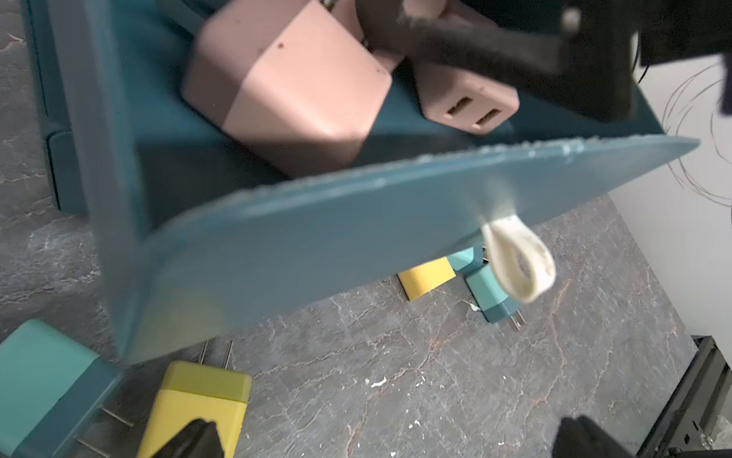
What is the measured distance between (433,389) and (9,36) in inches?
13.85

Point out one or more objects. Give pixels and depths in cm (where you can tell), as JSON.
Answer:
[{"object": "yellow plug", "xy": [197, 410]}, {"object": "teal plug", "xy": [26, 403], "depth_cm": 16.5}]

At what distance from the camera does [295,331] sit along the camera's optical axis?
0.261 metres

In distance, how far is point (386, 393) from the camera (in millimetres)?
276

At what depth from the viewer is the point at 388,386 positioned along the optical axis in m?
0.278

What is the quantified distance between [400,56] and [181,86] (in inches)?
2.78

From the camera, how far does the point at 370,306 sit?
297mm

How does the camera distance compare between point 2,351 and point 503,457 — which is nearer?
point 2,351

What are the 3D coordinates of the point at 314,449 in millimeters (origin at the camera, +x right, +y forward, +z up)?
(-29, 238, -122)

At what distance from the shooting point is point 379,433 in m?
0.262

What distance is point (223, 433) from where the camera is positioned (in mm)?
195

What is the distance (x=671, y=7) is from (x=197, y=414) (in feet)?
0.735

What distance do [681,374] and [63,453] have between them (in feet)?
2.107

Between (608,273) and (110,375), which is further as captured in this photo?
(608,273)

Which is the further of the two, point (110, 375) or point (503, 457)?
point (503, 457)

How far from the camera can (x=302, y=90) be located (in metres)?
0.100

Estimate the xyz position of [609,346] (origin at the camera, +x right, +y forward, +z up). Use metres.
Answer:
(0.283, 0.441, -0.126)

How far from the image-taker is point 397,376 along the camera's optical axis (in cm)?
28.6
